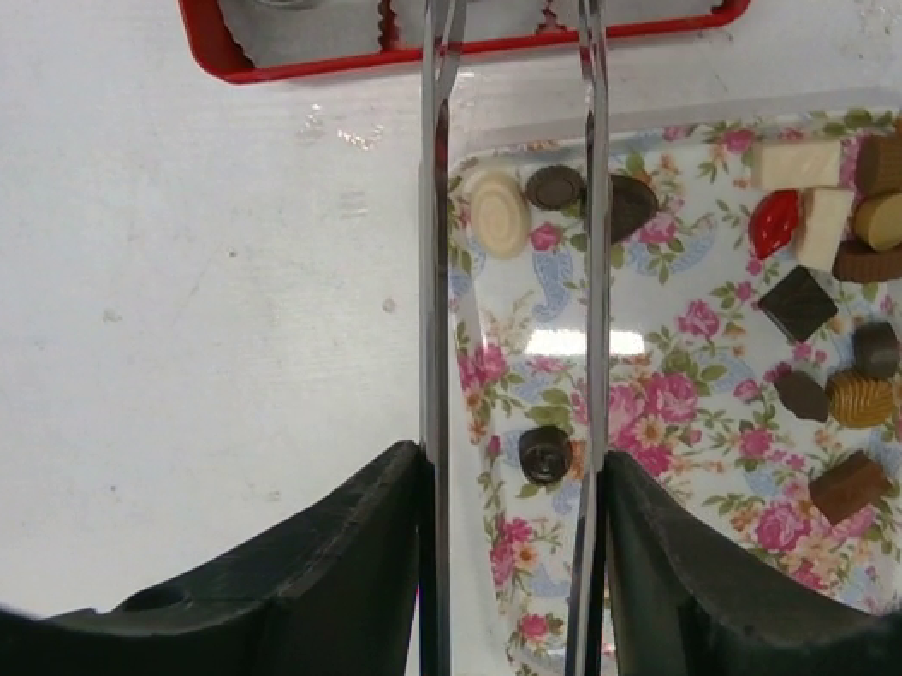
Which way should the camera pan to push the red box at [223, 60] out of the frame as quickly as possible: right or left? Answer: Right.
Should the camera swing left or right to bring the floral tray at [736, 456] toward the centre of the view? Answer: Right.
